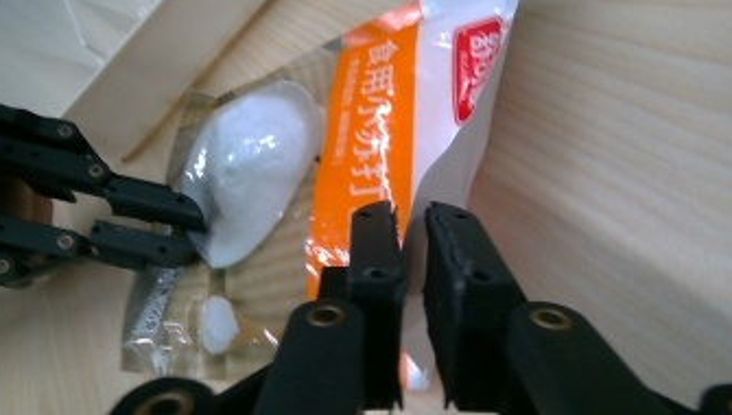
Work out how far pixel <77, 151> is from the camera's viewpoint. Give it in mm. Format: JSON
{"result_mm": 208}

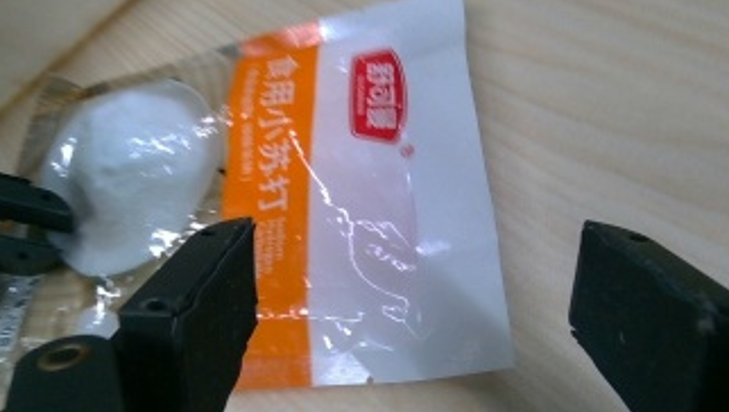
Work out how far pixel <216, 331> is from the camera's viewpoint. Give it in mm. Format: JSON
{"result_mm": 77}

